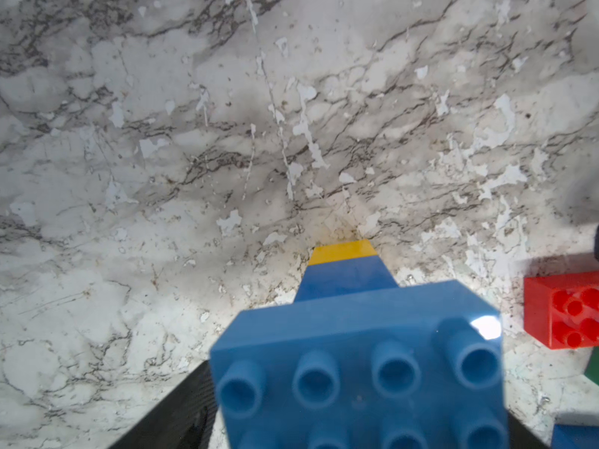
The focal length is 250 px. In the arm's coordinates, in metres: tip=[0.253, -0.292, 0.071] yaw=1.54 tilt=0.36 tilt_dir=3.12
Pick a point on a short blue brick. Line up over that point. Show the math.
Short blue brick: at (581, 432)
Going straight down, the gripper lands at: (326, 305)
Gap right in the picture ≈ 0.156 m
Gap up in the picture ≈ -0.074 m
Picture right, in the arm's axes = (cos(yaw), sin(yaw)) = (cos(1.54), sin(1.54)) = (0.031, 1.000)
Picture up, in the arm's axes = (-sin(yaw), cos(yaw)) = (-1.000, 0.031)
Move = gap right × picture right + gap up × picture up = 0.156 × (0.031, 1.000) + (-0.074) × (-1.000, 0.031) = (0.079, 0.154) m
Goal = tip + move = (0.253, -0.292) + (0.079, 0.154) = (0.332, -0.138) m
Distance to move = √(0.079² + 0.154²) = 0.173 m
Already lined up (within 0.02 m)? 0.173 ≥ 0.02, so no
